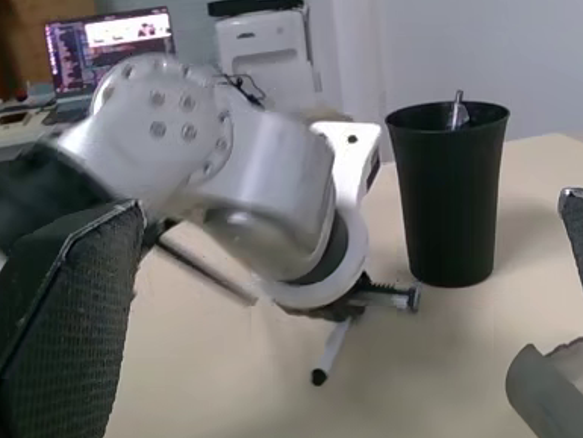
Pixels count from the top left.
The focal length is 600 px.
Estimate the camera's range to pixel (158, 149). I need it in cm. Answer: 23.1
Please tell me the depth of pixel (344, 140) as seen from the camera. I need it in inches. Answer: 13.9
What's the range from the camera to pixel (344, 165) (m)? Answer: 0.334
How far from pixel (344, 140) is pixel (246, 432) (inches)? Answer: 6.7
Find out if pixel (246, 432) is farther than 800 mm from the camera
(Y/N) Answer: N
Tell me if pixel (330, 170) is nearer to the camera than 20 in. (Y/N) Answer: Y
